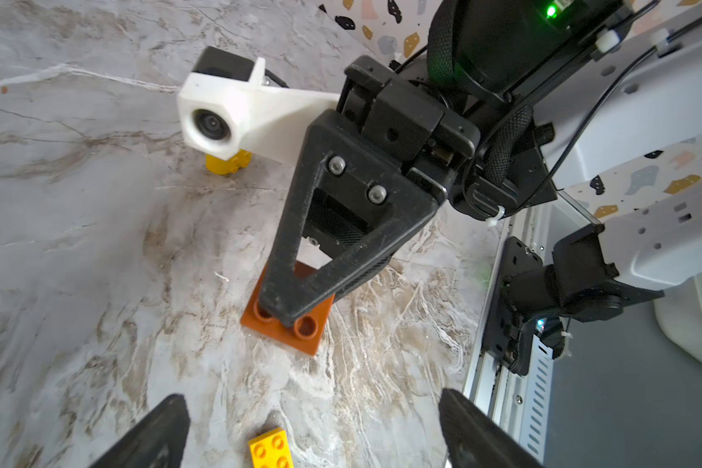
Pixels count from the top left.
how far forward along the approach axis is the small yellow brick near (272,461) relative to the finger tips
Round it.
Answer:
7 centimeters
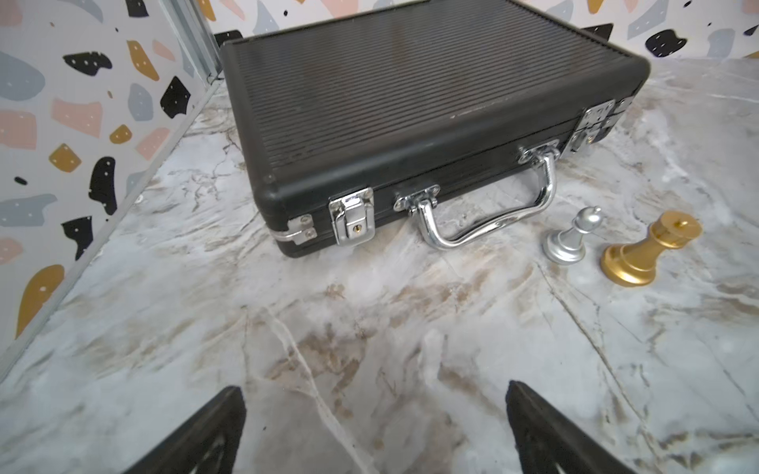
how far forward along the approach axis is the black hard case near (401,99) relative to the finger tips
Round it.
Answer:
14 centimeters
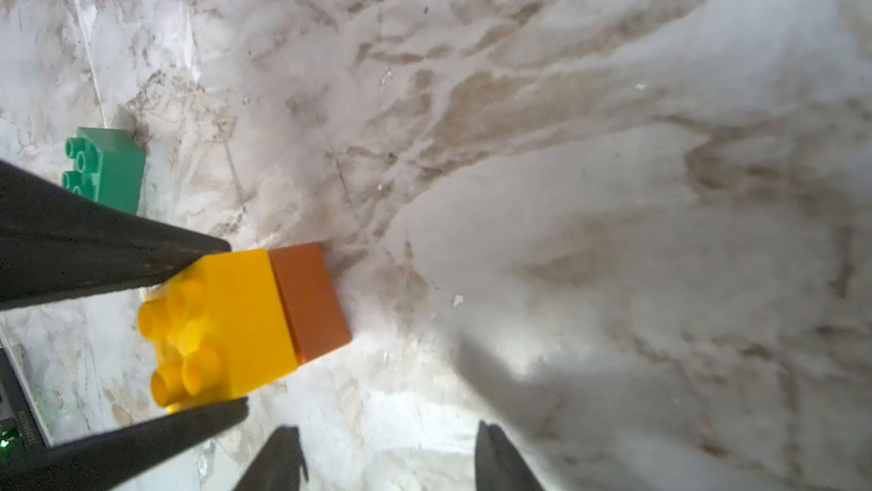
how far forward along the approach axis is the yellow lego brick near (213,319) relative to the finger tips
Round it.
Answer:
2 centimeters
